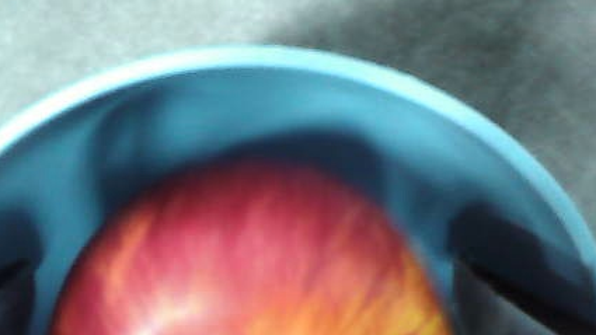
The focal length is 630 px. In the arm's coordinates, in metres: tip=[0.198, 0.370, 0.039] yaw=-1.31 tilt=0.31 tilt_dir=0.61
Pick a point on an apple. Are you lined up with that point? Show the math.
Apple: at (251, 300)
Spot straight below the gripper: (251, 277)
Error right in the picture: about 0.004 m
Error up in the picture: about 0.008 m (measured parallel to the ground, though from here the point appears below the landing spot)
Picture right, in the arm's axes = (cos(yaw), sin(yaw)) = (cos(-1.31), sin(-1.31)) = (0.258, -0.966)
Picture up, in the arm's axes = (-sin(yaw), cos(yaw)) = (0.966, 0.258)
Move = error right * picture right + error up * picture up = 0.004 * (0.258, -0.966) + 0.008 * (0.966, 0.258) = (0.009, -0.002) m
Target = tip + move = (0.198, 0.370) + (0.009, -0.002) = (0.207, 0.368) m
Distance to move = sqrt(0.009^2 + (-0.002)^2) = 0.009 m
Lined up (within 0.02 m)? 0.009 < 0.02, so yes
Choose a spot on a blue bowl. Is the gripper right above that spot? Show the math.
Blue bowl: at (39, 185)
Spot straight below the gripper: (251, 277)
Error right in the picture: about -0.040 m
Error up in the picture: about 0.021 m
Picture right, in the arm's axes = (cos(yaw), sin(yaw)) = (cos(-1.31), sin(-1.31)) = (0.258, -0.966)
Picture up, in the arm's axes = (-sin(yaw), cos(yaw)) = (0.966, 0.258)
Move = error right * picture right + error up * picture up = -0.040 * (0.258, -0.966) + 0.021 * (0.966, 0.258) = (0.010, 0.044) m
Target = tip + move = (0.198, 0.370) + (0.010, 0.044) = (0.208, 0.414) m
Distance to move = sqrt(0.010^2 + 0.044^2) = 0.045 m
Lined up (within 0.02 m)? 0.045 >= 0.02, so no
